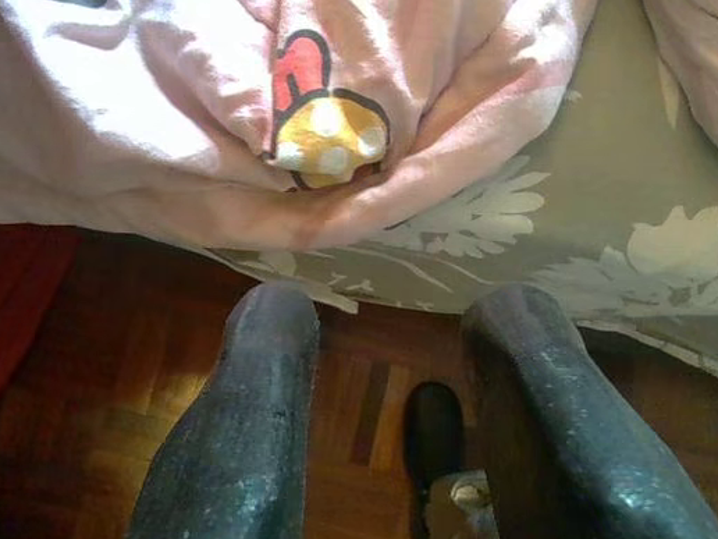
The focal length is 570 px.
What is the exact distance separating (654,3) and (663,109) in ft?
0.159

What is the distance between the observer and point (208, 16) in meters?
0.253

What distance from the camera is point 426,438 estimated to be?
0.648 meters

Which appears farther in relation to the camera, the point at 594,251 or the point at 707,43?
the point at 594,251

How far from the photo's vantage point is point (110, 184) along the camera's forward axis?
10.57 inches

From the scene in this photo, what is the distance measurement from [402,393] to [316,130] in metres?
0.494

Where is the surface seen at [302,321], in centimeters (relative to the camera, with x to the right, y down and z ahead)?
(-0.9, 0.8, 9.1)

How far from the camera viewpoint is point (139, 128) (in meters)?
0.246

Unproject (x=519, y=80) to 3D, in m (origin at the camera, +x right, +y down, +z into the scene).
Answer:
(0.068, -0.081, 0.240)

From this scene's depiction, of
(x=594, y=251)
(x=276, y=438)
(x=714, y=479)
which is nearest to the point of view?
(x=276, y=438)

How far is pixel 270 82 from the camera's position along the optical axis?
0.820 ft

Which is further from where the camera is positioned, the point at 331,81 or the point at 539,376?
the point at 331,81

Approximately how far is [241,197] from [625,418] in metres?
0.244

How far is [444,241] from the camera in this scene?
1.096 ft

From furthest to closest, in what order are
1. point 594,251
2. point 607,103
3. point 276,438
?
point 594,251 → point 607,103 → point 276,438

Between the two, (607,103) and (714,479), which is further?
(714,479)

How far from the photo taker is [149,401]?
671mm

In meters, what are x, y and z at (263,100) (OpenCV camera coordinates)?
(-0.043, -0.075, 0.250)

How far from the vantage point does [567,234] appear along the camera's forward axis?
0.306 metres

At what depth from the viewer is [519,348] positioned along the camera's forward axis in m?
0.077

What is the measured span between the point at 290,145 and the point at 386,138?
0.043 metres

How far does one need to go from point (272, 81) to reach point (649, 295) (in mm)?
270

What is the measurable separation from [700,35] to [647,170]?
0.208 feet
